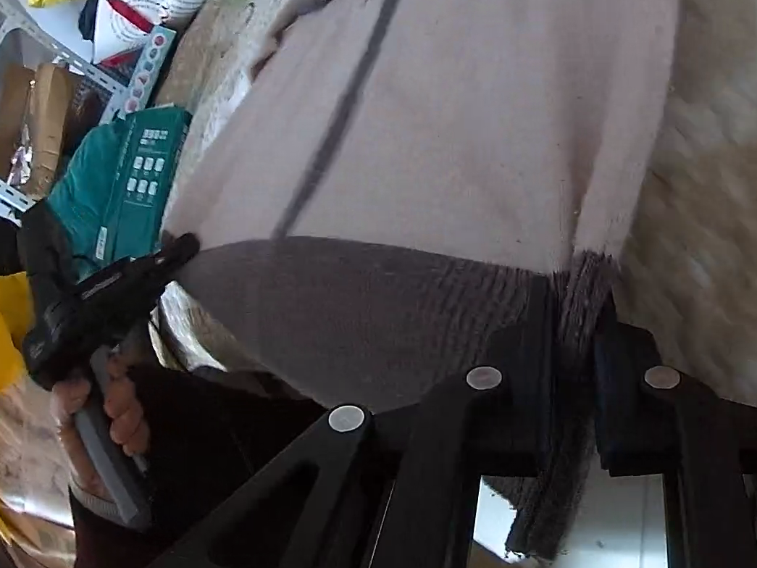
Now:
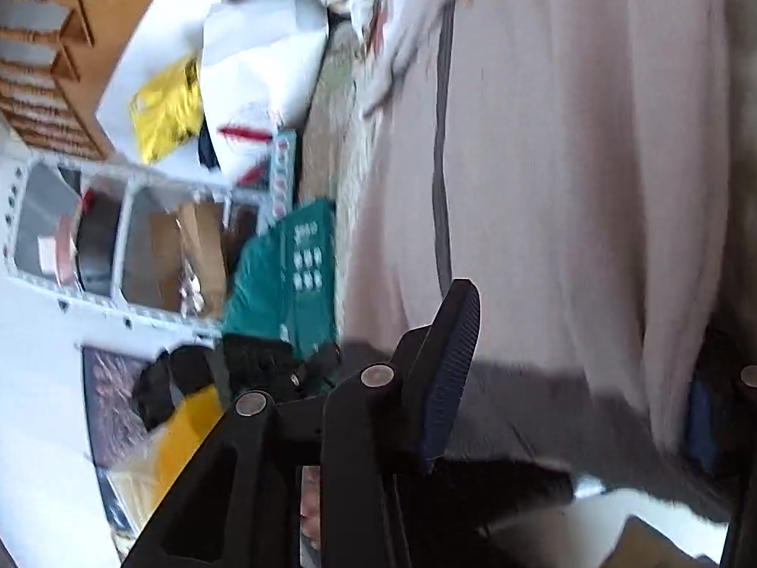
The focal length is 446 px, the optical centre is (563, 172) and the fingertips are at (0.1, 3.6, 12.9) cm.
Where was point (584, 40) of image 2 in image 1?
[559, 35]
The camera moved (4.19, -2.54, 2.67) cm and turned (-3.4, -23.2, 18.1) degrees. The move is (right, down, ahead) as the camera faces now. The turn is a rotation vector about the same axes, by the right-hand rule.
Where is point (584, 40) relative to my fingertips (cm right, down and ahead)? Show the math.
Same point in image 1: (559, 35)
Lens distortion: small
Corrected for the turn = (559, 35) rotated by (3.4, 23.2, -18.1) degrees = (695, -25)
Parallax in x = 695 - 584 = 111 px
Pixels from centre = 695 - 563 = 132 px
Depth = (focal length * move right - pixels from centre * move ahead) / parallax = (446 * 4.19 - 132 * 2.67) / 111 = (1868.74 - 352.44) / 111 = 1516.3 / 111 = 13.7 cm
Right of the camera ~ 0.7 cm
Down from the camera ~ -4.2 cm
Offset = (right, down, depth) - fingertips = (0.7, -4.2, 13.7) - (0.1, 3.6, 12.9) = (0.6, -7.8, 0.8) cm
If I closed now, would that point be between the fingertips? no
